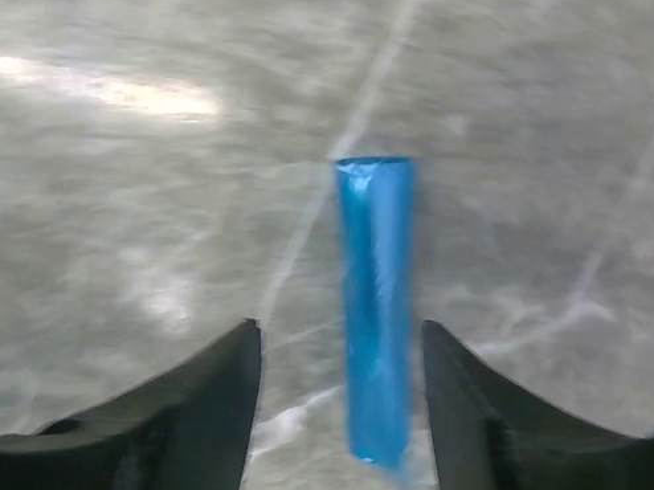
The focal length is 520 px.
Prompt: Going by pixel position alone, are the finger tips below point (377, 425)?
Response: no

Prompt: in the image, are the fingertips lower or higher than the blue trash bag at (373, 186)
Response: lower

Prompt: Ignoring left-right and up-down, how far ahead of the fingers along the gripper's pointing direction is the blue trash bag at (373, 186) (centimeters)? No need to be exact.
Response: around 5 cm

